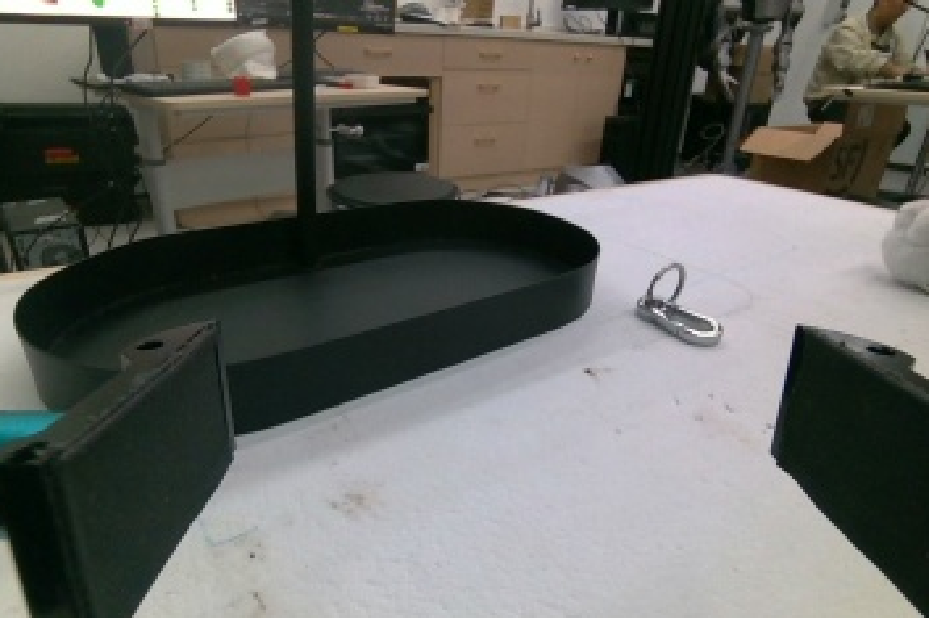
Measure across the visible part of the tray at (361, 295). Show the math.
Physical span ≈ 24.8 cm
Edge pixels: (27, 358), (593, 281)
Apparent span = √((593 - 27)² + (358 - 281)²) = 571 px
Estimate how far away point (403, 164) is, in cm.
295.3
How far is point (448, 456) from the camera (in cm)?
20.0
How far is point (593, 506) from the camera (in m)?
0.181
